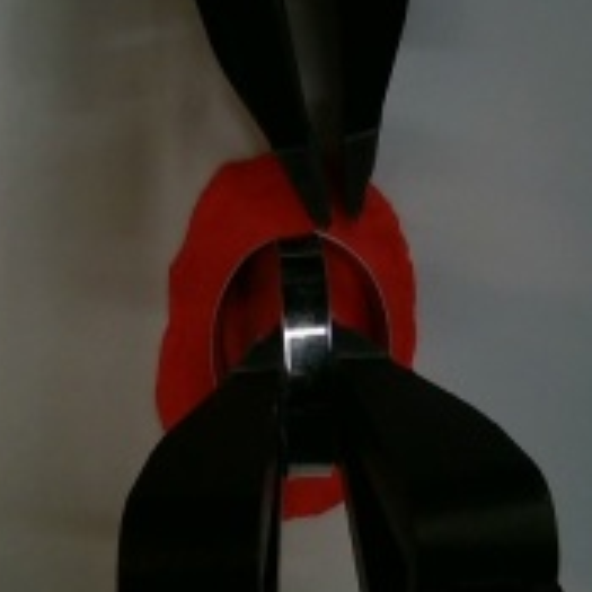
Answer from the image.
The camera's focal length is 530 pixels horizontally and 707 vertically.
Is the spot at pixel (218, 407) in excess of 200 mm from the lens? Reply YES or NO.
NO

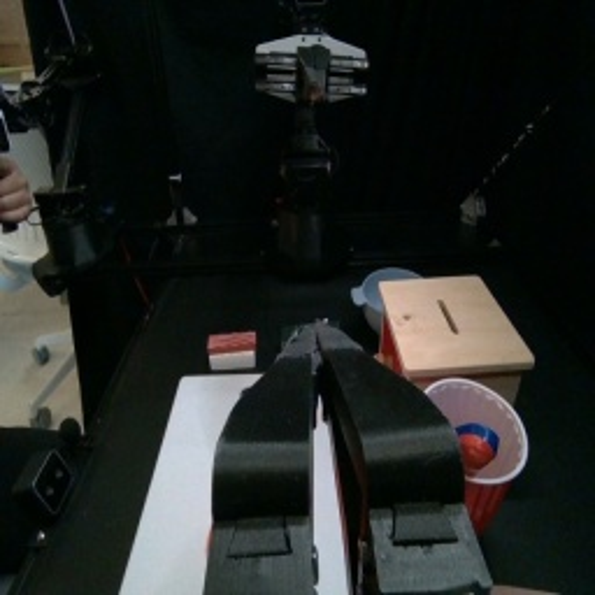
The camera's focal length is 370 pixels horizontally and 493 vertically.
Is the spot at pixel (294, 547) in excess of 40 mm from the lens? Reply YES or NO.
YES

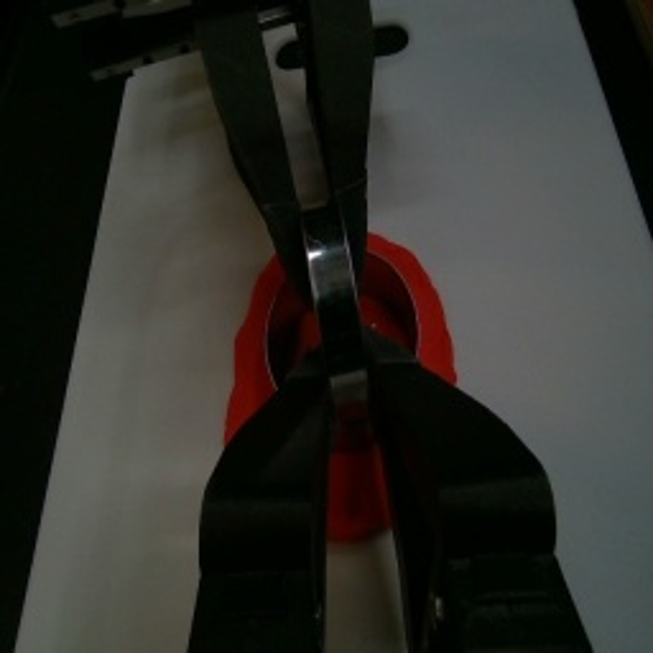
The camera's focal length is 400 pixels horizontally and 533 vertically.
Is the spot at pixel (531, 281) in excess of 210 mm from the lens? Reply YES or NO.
NO

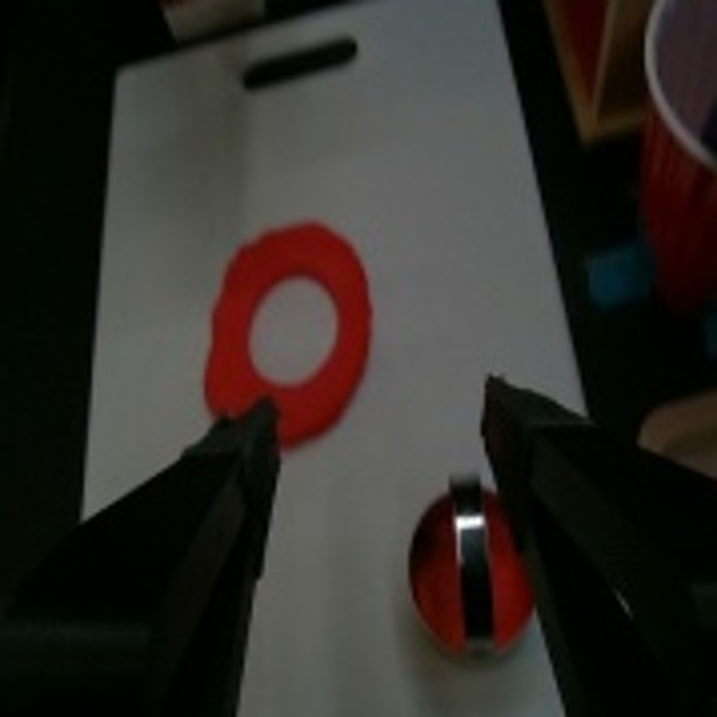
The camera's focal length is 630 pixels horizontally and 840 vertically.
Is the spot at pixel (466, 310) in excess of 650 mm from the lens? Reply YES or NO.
NO

